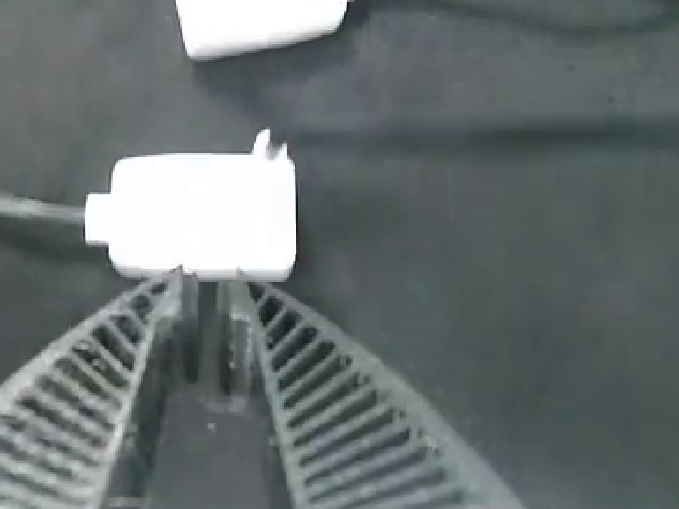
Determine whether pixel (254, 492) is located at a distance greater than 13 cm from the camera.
yes
